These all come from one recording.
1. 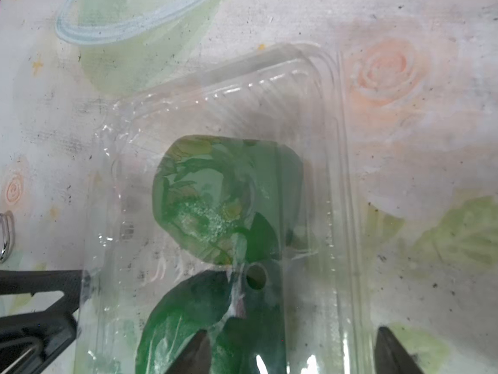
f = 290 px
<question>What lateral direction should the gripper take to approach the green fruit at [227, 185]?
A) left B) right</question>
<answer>A</answer>
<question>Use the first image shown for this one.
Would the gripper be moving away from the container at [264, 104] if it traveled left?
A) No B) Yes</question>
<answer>A</answer>
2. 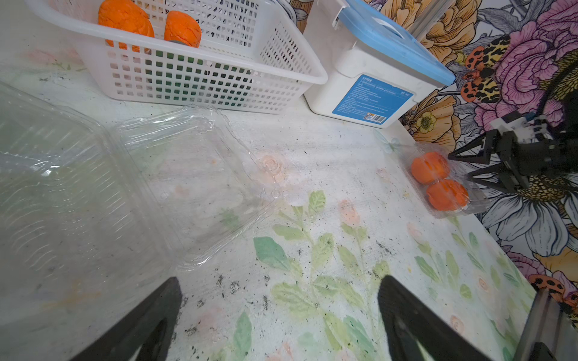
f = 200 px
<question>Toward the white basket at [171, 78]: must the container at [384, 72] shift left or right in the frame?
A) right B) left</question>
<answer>B</answer>
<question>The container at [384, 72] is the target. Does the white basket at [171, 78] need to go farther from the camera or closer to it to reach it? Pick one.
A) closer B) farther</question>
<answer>B</answer>
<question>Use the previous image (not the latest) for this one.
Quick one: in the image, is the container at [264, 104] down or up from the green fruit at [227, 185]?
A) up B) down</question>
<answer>A</answer>
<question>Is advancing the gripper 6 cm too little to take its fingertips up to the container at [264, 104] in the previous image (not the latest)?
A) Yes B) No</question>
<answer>A</answer>
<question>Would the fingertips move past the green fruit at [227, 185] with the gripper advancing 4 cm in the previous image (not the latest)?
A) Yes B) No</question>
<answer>B</answer>
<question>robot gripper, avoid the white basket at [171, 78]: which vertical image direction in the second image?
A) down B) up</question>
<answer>A</answer>
